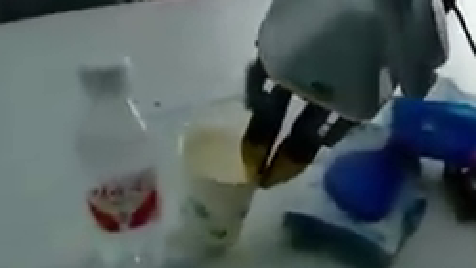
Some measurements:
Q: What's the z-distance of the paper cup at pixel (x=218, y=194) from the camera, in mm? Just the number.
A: 288
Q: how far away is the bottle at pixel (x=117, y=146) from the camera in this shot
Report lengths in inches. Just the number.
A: 9.3
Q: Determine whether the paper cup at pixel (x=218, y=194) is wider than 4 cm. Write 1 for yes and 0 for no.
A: 1
